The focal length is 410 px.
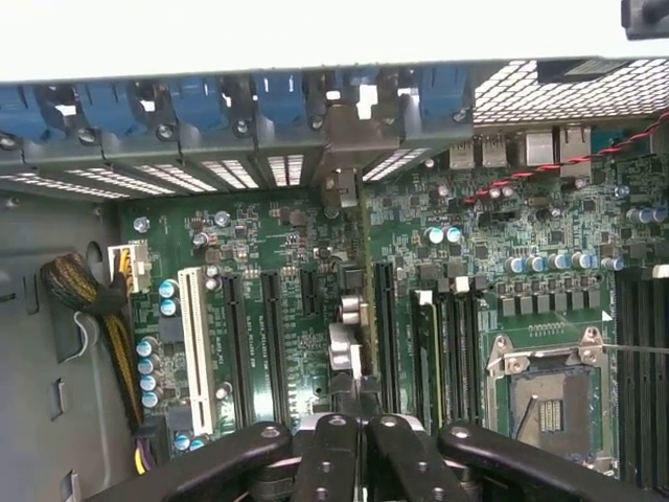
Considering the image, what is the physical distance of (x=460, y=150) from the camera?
213 millimetres

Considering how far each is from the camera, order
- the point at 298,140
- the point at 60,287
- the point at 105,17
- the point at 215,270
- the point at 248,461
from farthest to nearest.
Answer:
the point at 215,270 > the point at 60,287 > the point at 298,140 > the point at 248,461 > the point at 105,17

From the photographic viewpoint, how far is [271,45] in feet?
0.235

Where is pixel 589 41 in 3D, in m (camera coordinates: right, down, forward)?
(0.049, -0.041, 0.077)

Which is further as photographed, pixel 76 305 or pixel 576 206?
pixel 576 206

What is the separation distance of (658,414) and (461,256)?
6.22 inches

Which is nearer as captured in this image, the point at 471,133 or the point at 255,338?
the point at 471,133

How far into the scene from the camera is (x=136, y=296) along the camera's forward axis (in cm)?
21.7

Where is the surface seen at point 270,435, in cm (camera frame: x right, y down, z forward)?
(-1.5, 4.3, 9.8)

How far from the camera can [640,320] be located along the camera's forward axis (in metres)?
0.242

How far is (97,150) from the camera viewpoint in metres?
0.109

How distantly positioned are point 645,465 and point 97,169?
327 mm

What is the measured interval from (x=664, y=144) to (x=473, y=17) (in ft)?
0.670

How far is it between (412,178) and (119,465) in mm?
213

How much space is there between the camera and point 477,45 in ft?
0.246

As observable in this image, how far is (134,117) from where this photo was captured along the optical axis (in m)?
0.099

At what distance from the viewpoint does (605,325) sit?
243 millimetres

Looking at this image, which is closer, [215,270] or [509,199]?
[215,270]

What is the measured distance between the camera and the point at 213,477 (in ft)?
0.275

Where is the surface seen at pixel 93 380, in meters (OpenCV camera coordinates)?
(-0.111, 0.057, 0.188)

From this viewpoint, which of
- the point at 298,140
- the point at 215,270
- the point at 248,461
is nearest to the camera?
the point at 248,461

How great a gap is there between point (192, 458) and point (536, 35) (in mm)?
110

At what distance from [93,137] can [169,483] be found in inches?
3.41
